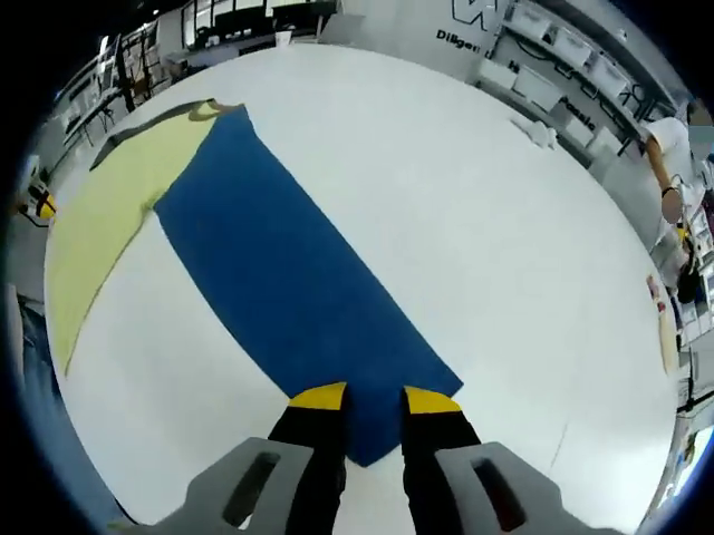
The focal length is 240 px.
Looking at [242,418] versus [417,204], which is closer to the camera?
[242,418]

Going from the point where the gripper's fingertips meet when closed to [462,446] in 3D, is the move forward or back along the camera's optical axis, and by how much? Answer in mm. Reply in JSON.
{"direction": "back", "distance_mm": 69}

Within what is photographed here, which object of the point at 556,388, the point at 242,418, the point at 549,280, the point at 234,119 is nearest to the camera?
the point at 242,418

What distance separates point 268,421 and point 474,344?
15.3 cm

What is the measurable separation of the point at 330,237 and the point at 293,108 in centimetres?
25.4

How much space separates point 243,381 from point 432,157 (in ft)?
0.974

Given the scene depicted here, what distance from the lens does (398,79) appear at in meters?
0.413

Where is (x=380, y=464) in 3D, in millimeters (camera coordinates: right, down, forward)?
(6, 116, 114)

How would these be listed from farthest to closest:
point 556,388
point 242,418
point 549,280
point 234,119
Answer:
point 234,119
point 549,280
point 556,388
point 242,418

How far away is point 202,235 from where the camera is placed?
158 mm

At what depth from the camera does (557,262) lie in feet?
0.739

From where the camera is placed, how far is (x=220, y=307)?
139 mm

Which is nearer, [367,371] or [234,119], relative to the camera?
[367,371]

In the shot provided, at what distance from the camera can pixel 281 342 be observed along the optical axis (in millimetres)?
138

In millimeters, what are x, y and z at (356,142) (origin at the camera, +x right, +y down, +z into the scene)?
(-17, -162, 245)

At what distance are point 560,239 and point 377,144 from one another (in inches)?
10.95

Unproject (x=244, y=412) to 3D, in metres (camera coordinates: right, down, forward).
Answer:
(-0.078, 0.083, 0.114)

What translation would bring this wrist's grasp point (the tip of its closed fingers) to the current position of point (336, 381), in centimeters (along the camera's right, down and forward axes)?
(-3.2, 0.7, 0.6)

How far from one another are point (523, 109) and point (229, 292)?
2463mm

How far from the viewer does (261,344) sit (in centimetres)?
13.5

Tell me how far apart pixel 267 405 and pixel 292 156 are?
0.755ft

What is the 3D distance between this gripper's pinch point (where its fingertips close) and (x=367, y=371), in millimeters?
17

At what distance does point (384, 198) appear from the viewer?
0.208 meters

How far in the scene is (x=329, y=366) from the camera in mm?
137

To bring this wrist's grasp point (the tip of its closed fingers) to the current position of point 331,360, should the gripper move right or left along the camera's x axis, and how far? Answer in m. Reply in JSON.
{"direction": "left", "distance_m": 0.035}

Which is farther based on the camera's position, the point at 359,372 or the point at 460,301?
the point at 460,301

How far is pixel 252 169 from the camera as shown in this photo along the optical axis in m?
0.197
